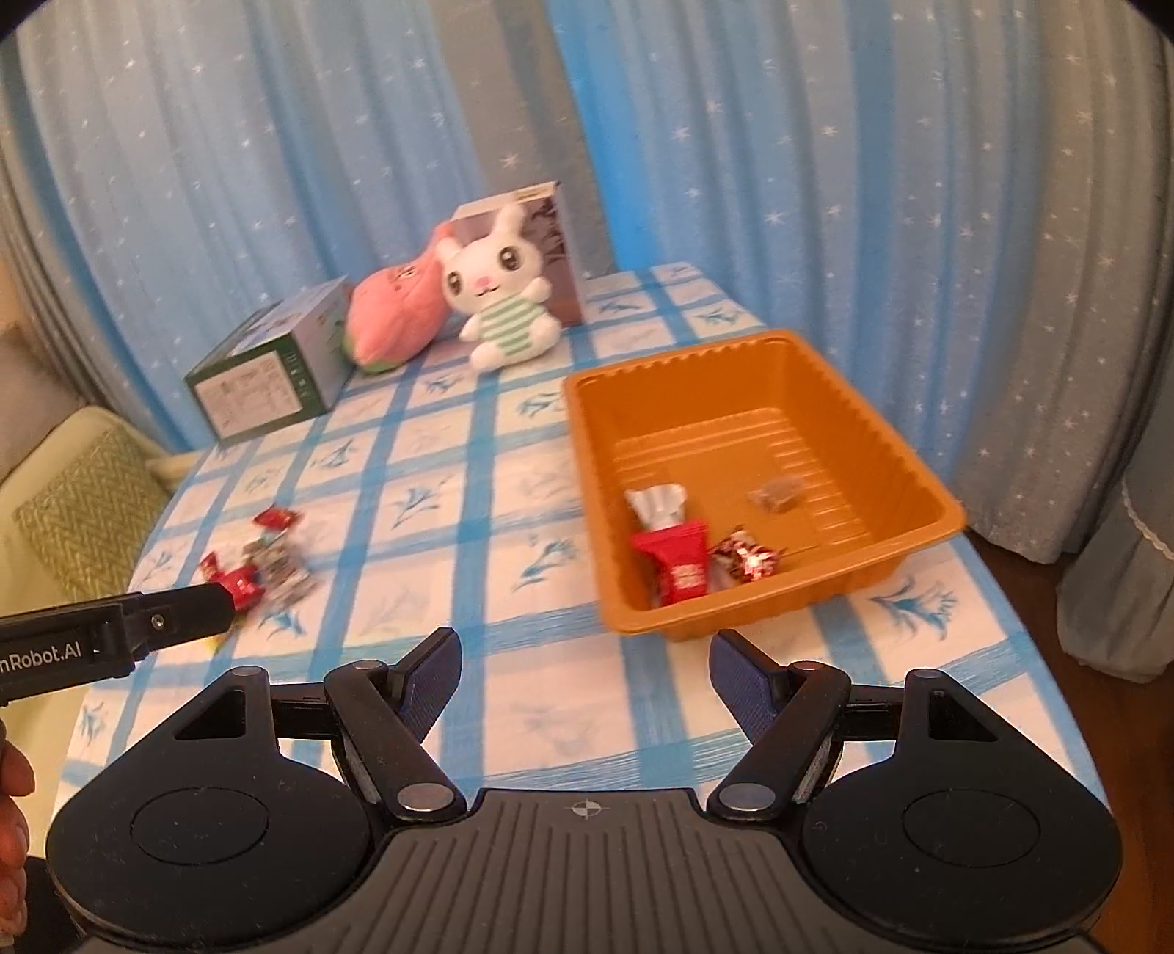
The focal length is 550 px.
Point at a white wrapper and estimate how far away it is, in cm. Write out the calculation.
Position in the image: (657, 503)
Opposite edges: (633, 511), (685, 503)
Apparent span = sqrt((685 - 633)^2 + (511 - 503)^2) = 53 px
Real span ≈ 3.7 cm
Distance = focal length * real span / apparent span = 550 * 3.7 / 53 = 38.4 cm
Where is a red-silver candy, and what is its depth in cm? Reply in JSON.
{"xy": [749, 560], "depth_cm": 34.2}
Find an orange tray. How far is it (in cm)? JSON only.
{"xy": [947, 507], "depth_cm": 26.8}
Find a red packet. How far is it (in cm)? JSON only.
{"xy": [679, 569], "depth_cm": 32.2}
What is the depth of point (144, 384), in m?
1.145
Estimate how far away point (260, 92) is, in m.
0.649
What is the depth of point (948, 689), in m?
0.074
